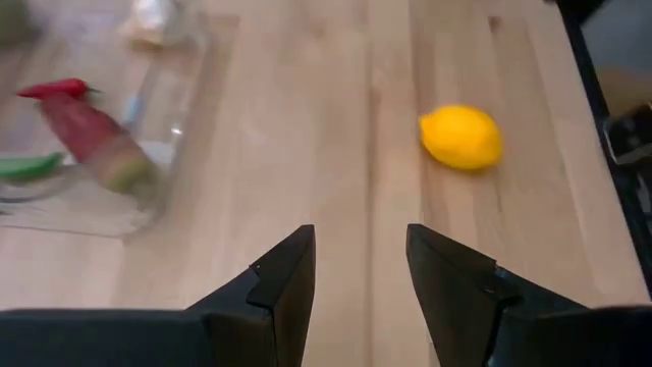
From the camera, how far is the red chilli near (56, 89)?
0.29 meters
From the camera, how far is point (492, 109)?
0.33 meters
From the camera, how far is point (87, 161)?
0.24 meters
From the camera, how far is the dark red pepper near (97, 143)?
0.25 meters
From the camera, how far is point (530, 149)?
0.32 meters
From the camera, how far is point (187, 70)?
0.33 meters
